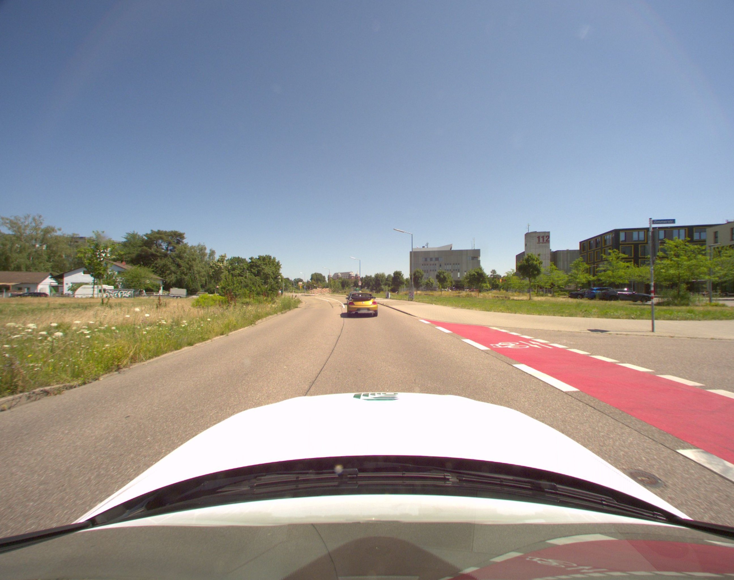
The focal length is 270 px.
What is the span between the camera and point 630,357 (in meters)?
5.86

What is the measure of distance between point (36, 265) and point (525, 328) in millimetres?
106198

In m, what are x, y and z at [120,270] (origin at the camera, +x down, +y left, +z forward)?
(-3.71, 51.63, 56.26)

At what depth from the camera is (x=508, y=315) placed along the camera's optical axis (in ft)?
47.7

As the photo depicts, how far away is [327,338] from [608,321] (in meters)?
11.9

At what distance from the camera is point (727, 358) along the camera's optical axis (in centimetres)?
569

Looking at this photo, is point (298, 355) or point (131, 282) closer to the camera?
point (298, 355)

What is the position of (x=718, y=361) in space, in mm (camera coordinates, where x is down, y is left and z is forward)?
(1435, -6889, 5463)

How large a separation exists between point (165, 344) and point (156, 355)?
53 cm

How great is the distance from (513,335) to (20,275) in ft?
289

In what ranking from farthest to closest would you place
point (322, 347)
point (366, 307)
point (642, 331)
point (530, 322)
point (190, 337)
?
point (366, 307)
point (530, 322)
point (642, 331)
point (190, 337)
point (322, 347)

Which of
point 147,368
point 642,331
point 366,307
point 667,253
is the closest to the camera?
point 147,368

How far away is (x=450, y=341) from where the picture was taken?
26.5ft

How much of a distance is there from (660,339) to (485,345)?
5.22 m

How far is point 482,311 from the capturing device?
17.5 meters

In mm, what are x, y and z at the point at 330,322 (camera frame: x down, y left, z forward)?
(1673, 2068, 13599)

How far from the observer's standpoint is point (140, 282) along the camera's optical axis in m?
54.1

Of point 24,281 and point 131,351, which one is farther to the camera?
point 24,281

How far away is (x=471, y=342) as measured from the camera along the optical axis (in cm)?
802

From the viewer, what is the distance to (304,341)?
8626 millimetres

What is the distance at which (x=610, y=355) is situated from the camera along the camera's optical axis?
6050 millimetres

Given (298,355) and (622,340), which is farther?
(622,340)

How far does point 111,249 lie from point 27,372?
23.5 meters
